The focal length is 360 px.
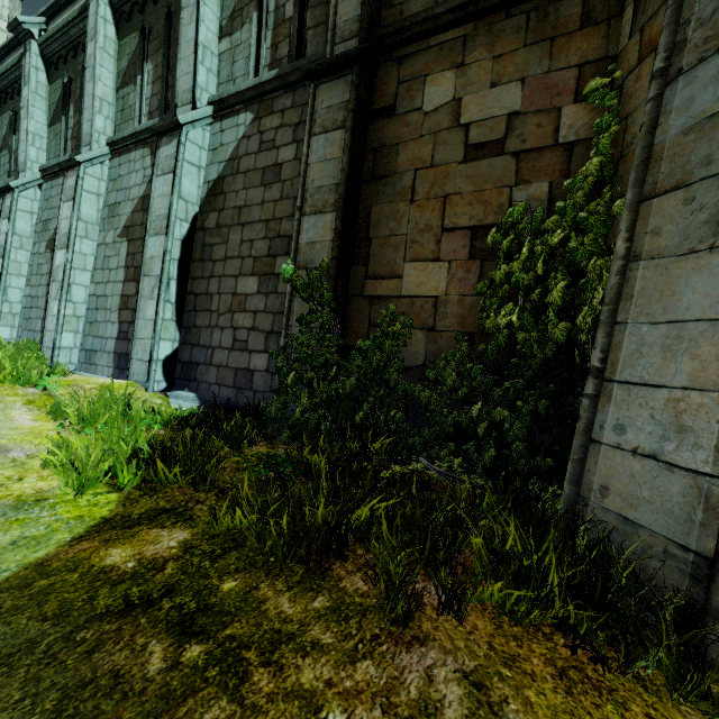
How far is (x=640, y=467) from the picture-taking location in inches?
81.4

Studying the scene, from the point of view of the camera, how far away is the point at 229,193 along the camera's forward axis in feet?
21.6

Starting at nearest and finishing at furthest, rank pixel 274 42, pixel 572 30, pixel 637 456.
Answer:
pixel 637 456
pixel 572 30
pixel 274 42

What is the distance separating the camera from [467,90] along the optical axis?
461 centimetres

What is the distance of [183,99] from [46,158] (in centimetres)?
705

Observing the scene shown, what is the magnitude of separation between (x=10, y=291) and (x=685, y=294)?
14.4 m

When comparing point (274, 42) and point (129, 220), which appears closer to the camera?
point (274, 42)

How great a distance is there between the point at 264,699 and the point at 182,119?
8034 millimetres

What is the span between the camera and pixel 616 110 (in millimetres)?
3689

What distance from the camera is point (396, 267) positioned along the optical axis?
15.9 ft

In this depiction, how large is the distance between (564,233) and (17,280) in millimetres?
13651

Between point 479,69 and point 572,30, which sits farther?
point 479,69

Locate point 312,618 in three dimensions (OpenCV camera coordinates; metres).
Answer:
(-0.21, 1.19, 1.65)

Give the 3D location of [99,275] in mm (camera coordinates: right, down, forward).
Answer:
(-6127, -1972, 8469)

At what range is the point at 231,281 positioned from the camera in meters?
6.29

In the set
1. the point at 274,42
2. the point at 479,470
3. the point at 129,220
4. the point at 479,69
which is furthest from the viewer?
the point at 129,220

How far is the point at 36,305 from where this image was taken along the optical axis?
9.94 meters

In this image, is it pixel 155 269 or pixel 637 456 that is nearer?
pixel 637 456

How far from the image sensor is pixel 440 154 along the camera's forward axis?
4.69 m

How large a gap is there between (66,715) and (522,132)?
5677 millimetres

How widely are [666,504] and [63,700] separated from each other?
274cm

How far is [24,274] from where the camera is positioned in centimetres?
1041

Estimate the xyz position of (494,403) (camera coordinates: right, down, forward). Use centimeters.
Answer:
(144, 47, 381)
